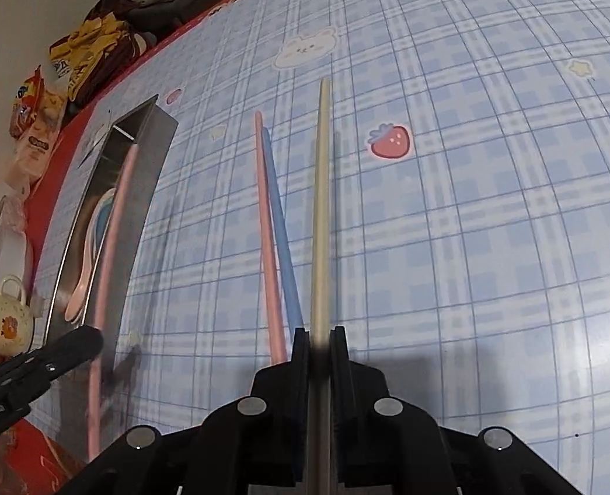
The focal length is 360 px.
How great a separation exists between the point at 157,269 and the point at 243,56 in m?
0.234

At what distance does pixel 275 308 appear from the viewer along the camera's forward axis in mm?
197

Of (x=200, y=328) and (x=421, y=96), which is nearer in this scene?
(x=421, y=96)

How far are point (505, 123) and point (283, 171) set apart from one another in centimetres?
14.3

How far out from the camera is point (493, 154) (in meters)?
0.165

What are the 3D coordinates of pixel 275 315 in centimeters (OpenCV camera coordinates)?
(-1.6, 3.7, 19.5)

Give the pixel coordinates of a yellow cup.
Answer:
(2,318)

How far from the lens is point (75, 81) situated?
0.729 metres

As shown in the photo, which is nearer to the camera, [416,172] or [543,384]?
[543,384]

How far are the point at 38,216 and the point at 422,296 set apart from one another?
70.7cm

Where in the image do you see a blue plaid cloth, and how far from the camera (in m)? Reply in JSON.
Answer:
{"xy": [553, 207], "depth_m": 0.139}

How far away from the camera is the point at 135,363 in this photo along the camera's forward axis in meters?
0.251

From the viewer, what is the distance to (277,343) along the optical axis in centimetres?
18.6

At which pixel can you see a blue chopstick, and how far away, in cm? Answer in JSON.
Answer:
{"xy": [282, 231], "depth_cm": 21.8}

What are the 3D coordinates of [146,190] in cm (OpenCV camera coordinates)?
(-14.9, -5.3, 31.2)

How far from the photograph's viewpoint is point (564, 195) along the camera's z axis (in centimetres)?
13.8

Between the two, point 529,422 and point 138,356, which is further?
point 138,356

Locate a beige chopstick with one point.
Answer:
(321,184)

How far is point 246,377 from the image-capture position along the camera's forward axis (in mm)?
195

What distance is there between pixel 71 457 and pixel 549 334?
413mm

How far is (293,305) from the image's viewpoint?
19.5 centimetres
